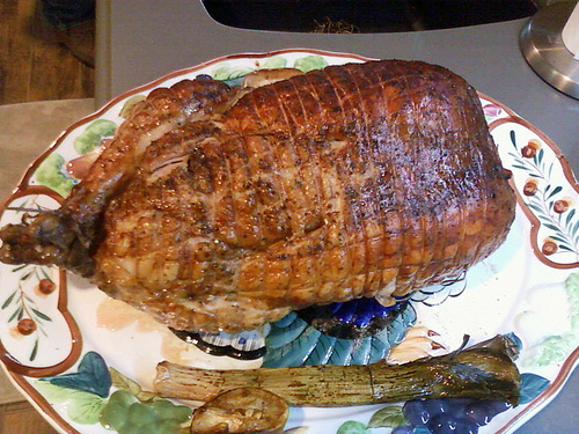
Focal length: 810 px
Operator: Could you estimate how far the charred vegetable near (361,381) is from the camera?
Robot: I'd estimate 58.3cm.
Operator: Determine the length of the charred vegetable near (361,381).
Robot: Approximately 26.0cm.
